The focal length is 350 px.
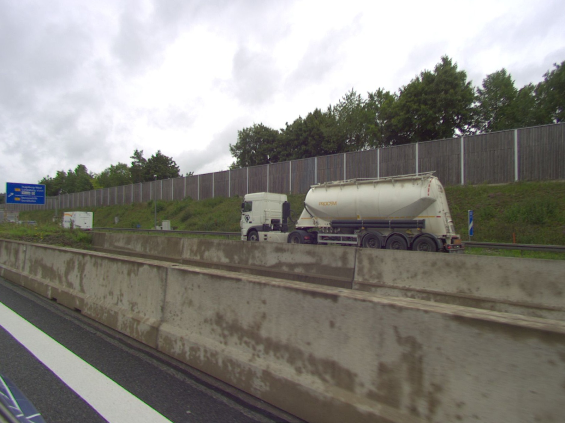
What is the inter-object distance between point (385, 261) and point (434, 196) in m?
10.3

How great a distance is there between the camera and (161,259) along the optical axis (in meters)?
11.6

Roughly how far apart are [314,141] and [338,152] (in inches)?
132

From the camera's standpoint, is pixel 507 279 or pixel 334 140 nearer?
pixel 507 279

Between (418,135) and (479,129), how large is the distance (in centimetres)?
537

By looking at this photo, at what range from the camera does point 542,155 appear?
27.1 m

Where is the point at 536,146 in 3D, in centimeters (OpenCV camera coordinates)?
(1978, -490, 2737)

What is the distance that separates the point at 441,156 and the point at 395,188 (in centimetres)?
1814

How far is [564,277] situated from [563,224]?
21.6 meters

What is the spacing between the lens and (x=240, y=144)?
52.7m

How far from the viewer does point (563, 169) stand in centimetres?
2624

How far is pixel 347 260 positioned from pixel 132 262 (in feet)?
28.1

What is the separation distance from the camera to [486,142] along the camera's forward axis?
29.7 m

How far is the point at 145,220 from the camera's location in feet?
187

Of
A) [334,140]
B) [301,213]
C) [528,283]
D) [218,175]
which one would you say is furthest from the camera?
[218,175]

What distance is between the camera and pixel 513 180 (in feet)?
92.8

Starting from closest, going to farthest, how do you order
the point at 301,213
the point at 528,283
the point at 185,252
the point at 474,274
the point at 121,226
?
the point at 528,283, the point at 474,274, the point at 185,252, the point at 301,213, the point at 121,226

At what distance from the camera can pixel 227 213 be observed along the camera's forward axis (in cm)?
4522

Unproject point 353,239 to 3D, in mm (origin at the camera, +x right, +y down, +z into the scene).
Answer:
(3734, 1434, 18633)

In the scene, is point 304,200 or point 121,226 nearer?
point 304,200

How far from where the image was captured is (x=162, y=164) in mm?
71620

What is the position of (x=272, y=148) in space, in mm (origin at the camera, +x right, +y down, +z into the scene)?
(-1394, -8272, 47570)

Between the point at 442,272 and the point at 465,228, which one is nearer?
the point at 442,272
